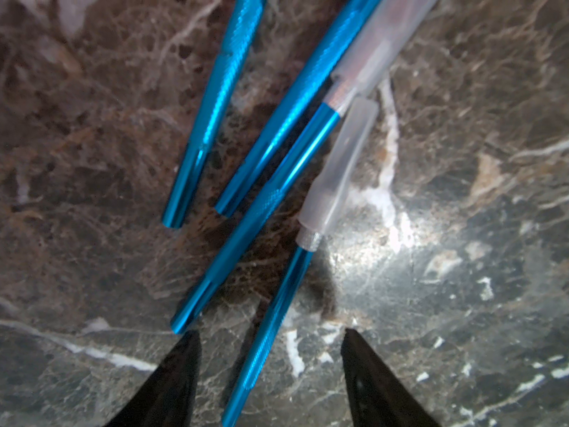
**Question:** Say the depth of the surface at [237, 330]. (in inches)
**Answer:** Approximately 4.2 inches.

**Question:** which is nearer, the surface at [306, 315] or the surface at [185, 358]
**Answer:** I'd say the surface at [185, 358].

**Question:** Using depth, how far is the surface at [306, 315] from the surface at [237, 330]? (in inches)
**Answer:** About 1.2 inches apart.

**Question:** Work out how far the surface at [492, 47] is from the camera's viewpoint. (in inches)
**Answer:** Its depth is about 3.2 inches.

